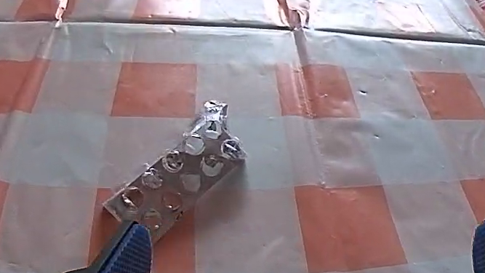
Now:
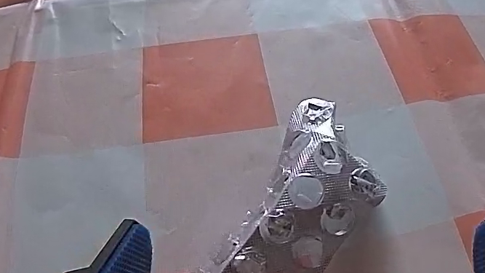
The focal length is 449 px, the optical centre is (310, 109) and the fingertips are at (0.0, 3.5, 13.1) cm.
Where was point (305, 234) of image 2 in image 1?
[190, 170]
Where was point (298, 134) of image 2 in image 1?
[200, 117]
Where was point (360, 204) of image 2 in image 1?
[227, 161]
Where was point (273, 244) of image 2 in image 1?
[168, 171]
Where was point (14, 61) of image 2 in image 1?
[36, 57]
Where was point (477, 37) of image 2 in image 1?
[354, 82]
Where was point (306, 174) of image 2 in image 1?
[195, 135]
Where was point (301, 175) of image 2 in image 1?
[192, 135]
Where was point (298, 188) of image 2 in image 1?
[188, 141]
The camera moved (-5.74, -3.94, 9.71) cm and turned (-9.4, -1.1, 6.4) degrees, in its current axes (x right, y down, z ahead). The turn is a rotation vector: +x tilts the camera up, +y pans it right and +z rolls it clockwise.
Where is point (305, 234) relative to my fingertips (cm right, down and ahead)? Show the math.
Same point in image 1: (190, 170)
Lens distortion: small
Corrected for the turn = (190, 170) rotated by (9.4, 1.1, -6.4) degrees = (204, 108)
Parallax in y = 108 - 234 = -126 px
Pixels from centre = 108 - 109 = -1 px
Depth = (focal length · move down - pixels from centre · move ahead) / parallax = (449 · (-3.94) - (-1) · 9.71) / (-126) = (-1769.06 - (-9.71)) / (-126) = -1759.35 / (-126) = 14.0 cm
Right of the camera = (x - centre x) · depth / focal length = (305 - 310) · 14.0 / 449 = -0.2 cm
Down from the camera = (y - centre y) · depth / focal length = (234 - 109) · 14.0 / 449 = 3.9 cm
Offset = (right, down, depth) - fingertips = (-0.2, 3.9, 14.0) - (0.0, 3.5, 13.1) = (-0.2, 0.4, 0.9) cm
Between the fingers? maybe
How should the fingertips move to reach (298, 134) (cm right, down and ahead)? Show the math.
Same point in image 1: (200, 117)
Lens distortion: small
Corrected for the turn = (200, 117) rotated by (9.4, 1.1, -6.4) degrees = (206, 55)
Parallax in x = 206 - 298 = -92 px
Pixels from centre = 206 - 310 = -104 px
Depth = (focal length · move right - pixels from centre · move ahead) / parallax = (449 · (-5.74) - (-104) · 9.71) / (-92) = (-2577.26 - (-1009.84)) / (-92) = -1567.42 / (-92) = 17.0 cm
Right of the camera = (x - centre x) · depth / focal length = (298 - 310) · 17.0 / 449 = -0.5 cm
Down from the camera = (y - centre y) · depth / focal length = (134 - 109) · 17.0 / 449 = 0.9 cm
Offset = (right, down, depth) - fingertips = (-0.5, 0.9, 17.0) - (0.0, 3.5, 13.1) = (-0.5, -2.6, 3.9) cm
Between the fingers? no
